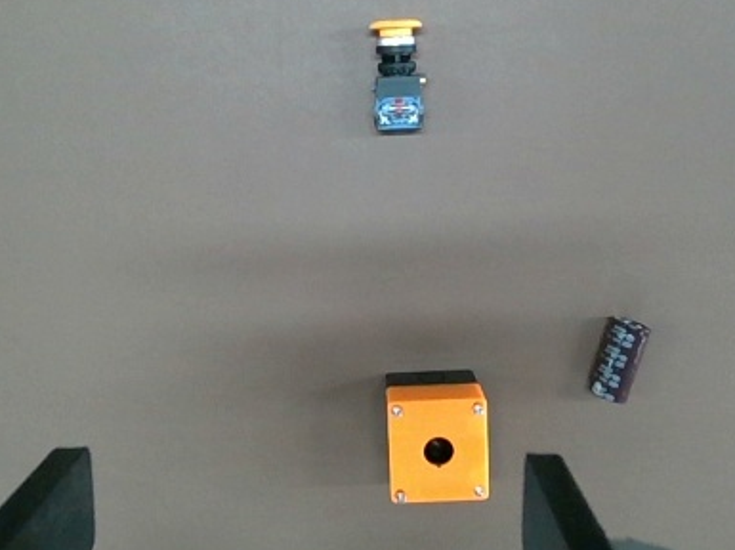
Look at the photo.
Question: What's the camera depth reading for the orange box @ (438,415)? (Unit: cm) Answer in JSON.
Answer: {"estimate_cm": 53.4}

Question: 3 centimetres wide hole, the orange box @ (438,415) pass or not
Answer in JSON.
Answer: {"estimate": false}

